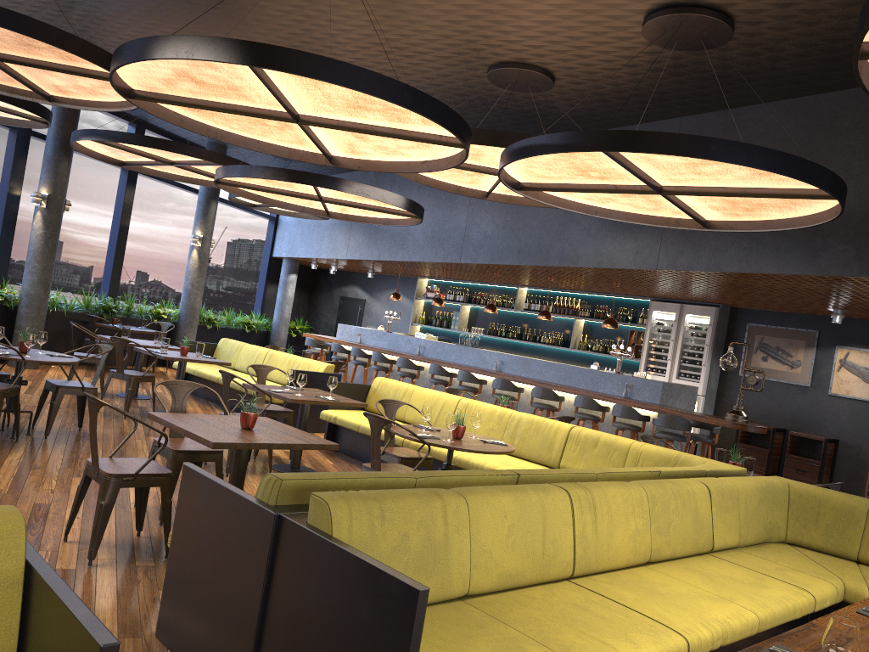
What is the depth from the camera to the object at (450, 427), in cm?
581.7
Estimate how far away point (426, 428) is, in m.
6.31
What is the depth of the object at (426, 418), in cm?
614.6
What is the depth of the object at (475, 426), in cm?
623.6
